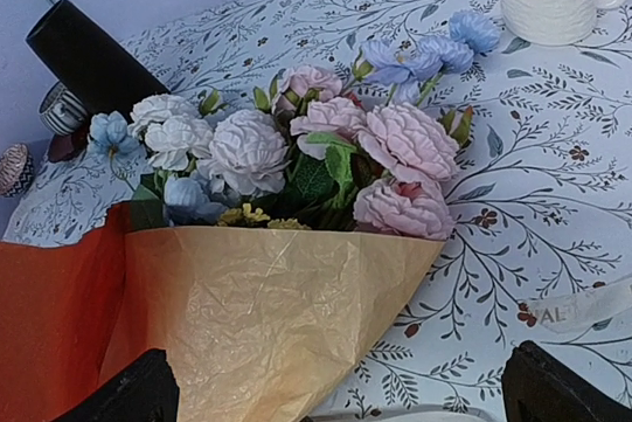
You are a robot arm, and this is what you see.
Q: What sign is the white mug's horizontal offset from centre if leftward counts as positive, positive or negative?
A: negative
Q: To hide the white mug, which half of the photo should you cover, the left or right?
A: right
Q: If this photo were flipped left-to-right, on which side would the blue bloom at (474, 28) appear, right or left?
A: left
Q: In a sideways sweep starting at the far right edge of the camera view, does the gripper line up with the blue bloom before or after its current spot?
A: before
